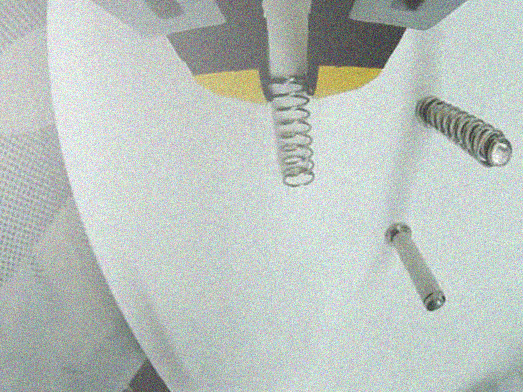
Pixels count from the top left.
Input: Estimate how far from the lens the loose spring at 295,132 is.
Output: 5.3 inches
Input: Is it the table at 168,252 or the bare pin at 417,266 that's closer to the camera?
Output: the bare pin
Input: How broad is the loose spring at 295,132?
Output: 0.6 inches
